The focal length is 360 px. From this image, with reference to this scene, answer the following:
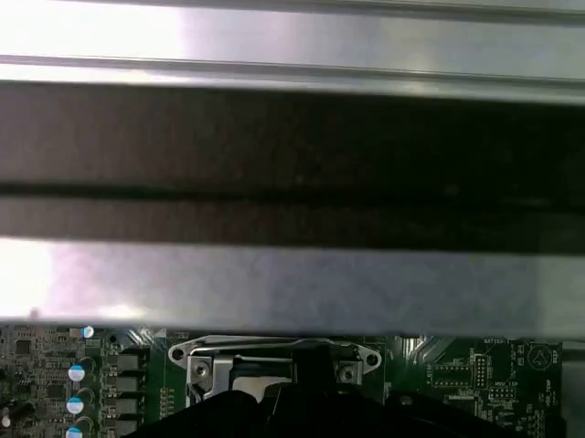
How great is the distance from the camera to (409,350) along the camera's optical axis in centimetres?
17.7

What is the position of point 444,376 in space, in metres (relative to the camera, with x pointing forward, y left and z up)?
(0.177, -0.076, -0.076)

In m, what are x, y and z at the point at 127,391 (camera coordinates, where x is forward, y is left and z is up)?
(0.170, 0.077, -0.080)

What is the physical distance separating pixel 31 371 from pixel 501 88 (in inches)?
11.33

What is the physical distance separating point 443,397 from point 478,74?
0.17 meters

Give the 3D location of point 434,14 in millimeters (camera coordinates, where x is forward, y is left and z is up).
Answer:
(204, -82, 119)

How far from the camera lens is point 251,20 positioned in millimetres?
201

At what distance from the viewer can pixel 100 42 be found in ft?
0.65

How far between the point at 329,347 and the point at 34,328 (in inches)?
5.61

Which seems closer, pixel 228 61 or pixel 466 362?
pixel 466 362

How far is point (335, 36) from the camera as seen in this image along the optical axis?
0.20 m

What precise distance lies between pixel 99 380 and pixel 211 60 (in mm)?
175

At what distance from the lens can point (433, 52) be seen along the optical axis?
204 mm

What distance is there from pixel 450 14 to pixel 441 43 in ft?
0.06

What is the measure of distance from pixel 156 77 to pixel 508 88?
7.82 inches

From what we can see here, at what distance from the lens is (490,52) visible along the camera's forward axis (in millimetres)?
205

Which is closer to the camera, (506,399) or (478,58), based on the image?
(506,399)

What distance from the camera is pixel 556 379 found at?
0.587 ft

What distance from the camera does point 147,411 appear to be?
0.17 m

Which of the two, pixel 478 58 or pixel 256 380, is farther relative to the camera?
pixel 478 58

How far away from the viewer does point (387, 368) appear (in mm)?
177
